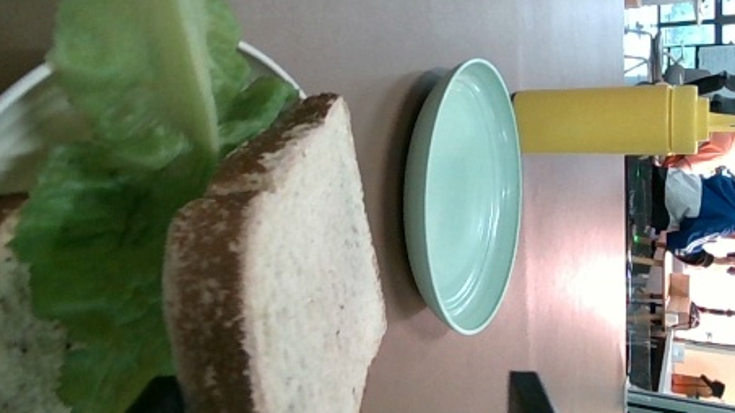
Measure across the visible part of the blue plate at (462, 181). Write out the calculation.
True size ≈ 19.6 cm
Opposite edges: (462, 64), (462, 332)
Size in the image = 332 − 64 = 268 px
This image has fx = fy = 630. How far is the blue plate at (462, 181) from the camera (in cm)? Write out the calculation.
Depth = focal length × true size / size in the image = 630 × 19.6 / 268 = 46.1 cm
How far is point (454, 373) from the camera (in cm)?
49.4
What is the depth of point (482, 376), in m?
0.553
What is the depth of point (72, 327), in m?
0.173
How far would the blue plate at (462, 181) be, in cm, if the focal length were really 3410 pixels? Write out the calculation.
Depth = focal length × true size / size in the image = 3410 × 19.6 / 268 = 249.4 cm
